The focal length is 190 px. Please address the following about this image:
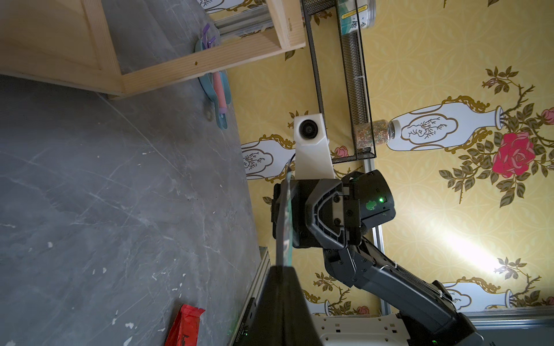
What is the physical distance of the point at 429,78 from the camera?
600 millimetres

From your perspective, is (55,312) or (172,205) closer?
(55,312)

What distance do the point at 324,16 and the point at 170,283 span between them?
0.76 meters

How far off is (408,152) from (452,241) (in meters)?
0.33

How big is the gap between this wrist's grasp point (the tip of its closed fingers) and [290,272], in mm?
10

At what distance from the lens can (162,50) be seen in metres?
0.33

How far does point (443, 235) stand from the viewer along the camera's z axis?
0.65 meters

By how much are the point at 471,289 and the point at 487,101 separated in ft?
1.93

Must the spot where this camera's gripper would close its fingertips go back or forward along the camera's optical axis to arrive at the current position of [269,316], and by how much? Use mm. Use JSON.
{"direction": "back", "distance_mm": 30}

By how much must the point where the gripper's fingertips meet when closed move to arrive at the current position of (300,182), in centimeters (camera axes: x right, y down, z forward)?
(2.6, -3.5, 12.5)

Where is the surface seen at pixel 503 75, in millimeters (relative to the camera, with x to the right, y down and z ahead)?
(670, -259, 574)

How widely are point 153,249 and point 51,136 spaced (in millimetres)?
155

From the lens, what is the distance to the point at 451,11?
571mm

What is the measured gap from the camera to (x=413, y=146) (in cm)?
63.0

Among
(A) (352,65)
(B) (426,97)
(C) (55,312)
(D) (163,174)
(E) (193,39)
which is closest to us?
(C) (55,312)

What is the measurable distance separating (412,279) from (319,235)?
248 mm

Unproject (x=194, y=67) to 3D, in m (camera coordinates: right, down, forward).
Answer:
(-0.089, -0.100, 0.204)

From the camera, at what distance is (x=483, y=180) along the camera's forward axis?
61.5cm

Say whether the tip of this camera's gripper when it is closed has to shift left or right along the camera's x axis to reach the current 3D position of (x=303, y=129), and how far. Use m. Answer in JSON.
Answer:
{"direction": "right", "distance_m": 0.030}

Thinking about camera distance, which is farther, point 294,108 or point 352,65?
point 294,108

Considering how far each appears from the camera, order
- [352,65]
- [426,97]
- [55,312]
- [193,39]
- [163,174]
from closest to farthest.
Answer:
[55,312] → [163,174] → [193,39] → [352,65] → [426,97]

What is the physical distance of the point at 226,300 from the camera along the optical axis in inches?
15.93

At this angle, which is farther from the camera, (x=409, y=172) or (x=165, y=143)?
(x=409, y=172)

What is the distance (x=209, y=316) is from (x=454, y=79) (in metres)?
0.87

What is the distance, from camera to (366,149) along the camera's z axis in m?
0.53

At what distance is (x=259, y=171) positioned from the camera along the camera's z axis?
2.327 ft

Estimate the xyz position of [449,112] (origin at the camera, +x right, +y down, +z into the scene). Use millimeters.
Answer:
(535, -164, 604)
